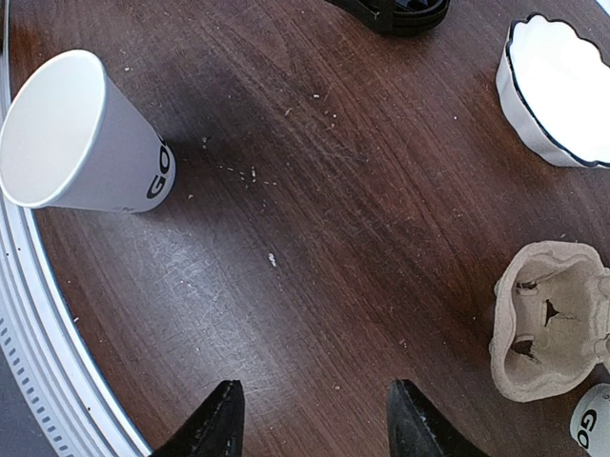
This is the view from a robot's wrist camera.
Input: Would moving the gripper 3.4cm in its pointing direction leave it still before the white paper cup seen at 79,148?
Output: Yes
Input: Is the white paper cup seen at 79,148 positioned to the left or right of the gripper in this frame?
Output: left
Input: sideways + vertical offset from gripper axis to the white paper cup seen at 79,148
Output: Left: 10.7cm, then up: 7.2cm
